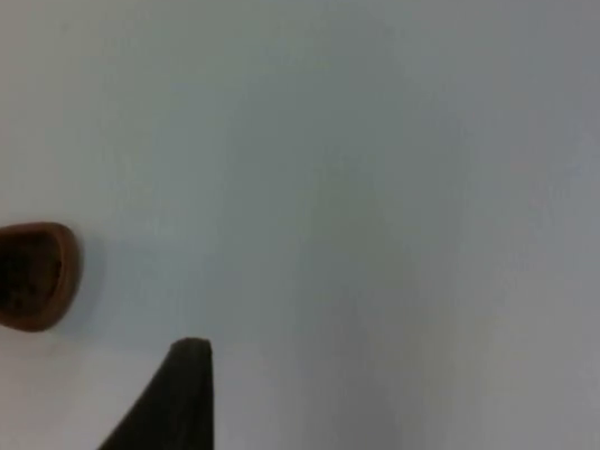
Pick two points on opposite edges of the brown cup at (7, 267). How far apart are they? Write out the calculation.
Actual span ~ 6.7 cm
Edge pixels: (7, 226), (7, 326)
Span in pixels = 326 - 226 = 100 px
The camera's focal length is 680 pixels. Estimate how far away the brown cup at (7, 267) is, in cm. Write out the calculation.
Depth = focal length * actual span / span in pixels = 680 * 6.7 / 100 = 45.6 cm
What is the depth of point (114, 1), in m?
0.57
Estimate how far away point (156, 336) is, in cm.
45.7
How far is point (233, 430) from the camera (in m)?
0.43
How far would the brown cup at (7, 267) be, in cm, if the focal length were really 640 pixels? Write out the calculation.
Depth = focal length * actual span / span in pixels = 640 * 6.7 / 100 = 42.9 cm
